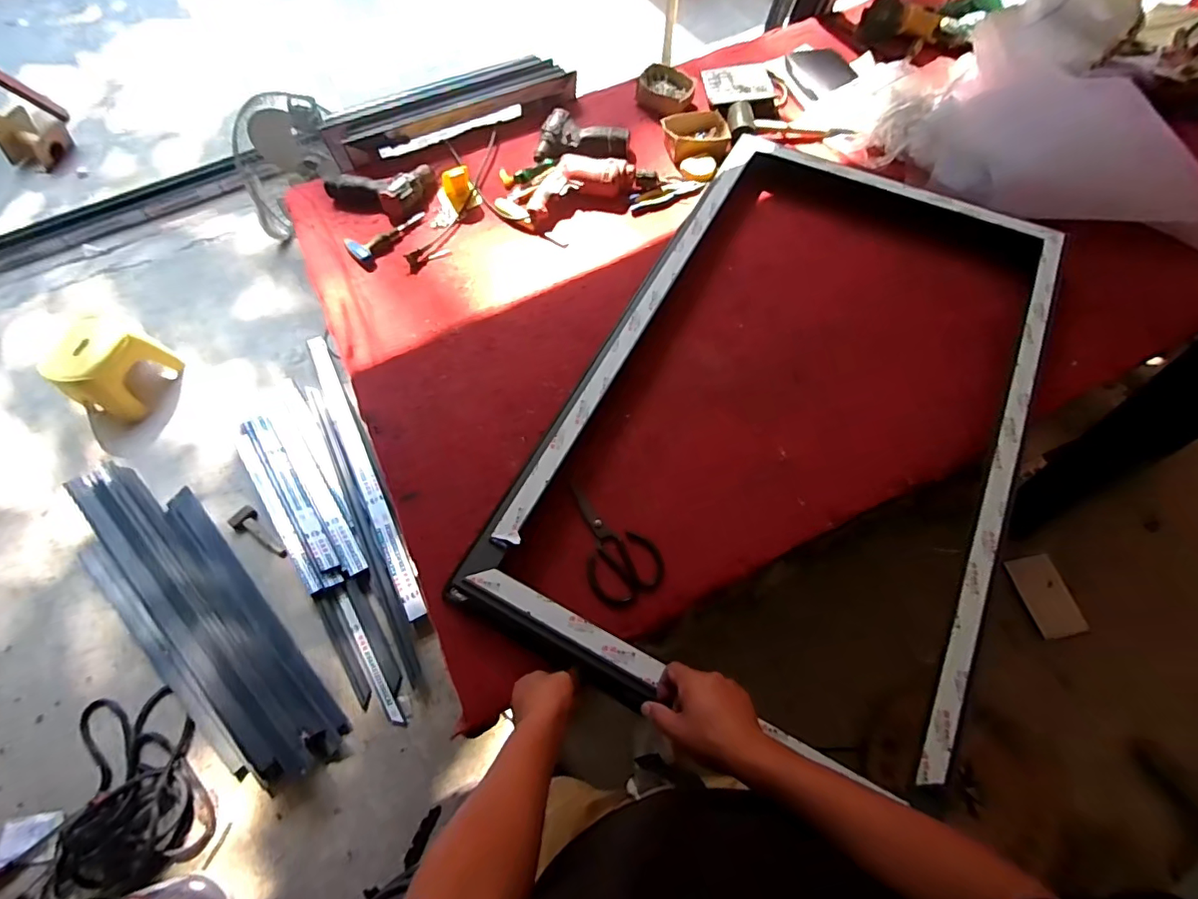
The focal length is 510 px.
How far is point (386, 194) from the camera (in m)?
1.11
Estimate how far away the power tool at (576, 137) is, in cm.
120.6
